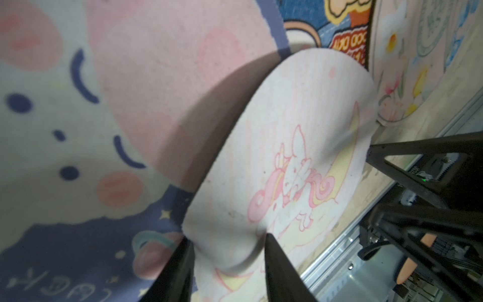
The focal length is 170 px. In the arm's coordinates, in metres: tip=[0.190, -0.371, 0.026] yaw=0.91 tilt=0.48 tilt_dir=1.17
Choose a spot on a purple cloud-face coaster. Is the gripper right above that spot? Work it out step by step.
Purple cloud-face coaster: pixel (78, 234)
Spot straight below the gripper: (236, 242)
Gap right in the image ≈ -0.066 m
Gap up in the image ≈ 0.026 m
Image right, in the arm's axes = (cos(yaw), sin(yaw)) = (cos(0.91), sin(0.91)) = (0.614, 0.790)
Image up, in the arm's axes = (-sin(yaw), cos(yaw)) = (-0.790, 0.614)
Move = gap right × image right + gap up × image up = -0.066 × (0.614, 0.790) + 0.026 × (-0.790, 0.614) = (-0.061, -0.036) m
Target = tip + move = (0.190, -0.371) + (-0.061, -0.036) = (0.129, -0.407) m
Distance to move = √((-0.061)² + (-0.036)²) = 0.071 m
Lined up (within 0.02 m)? 0.071 ≥ 0.02, so no
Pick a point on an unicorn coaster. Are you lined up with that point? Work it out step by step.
Unicorn coaster: pixel (300, 136)
Spot straight below the gripper: (236, 242)
Gap right in the image ≈ 0.040 m
Gap up in the image ≈ 0.054 m
Image right, in the arm's axes = (cos(yaw), sin(yaw)) = (cos(0.91), sin(0.91)) = (0.614, 0.790)
Image up, in the arm's axes = (-sin(yaw), cos(yaw)) = (-0.790, 0.614)
Move = gap right × image right + gap up × image up = 0.040 × (0.614, 0.790) + 0.054 × (-0.790, 0.614) = (-0.018, 0.065) m
Target = tip + move = (0.190, -0.371) + (-0.018, 0.065) = (0.172, -0.306) m
Distance to move = √((-0.018)² + 0.065²) = 0.067 m
Lined up (within 0.02 m)? 0.067 ≥ 0.02, so no
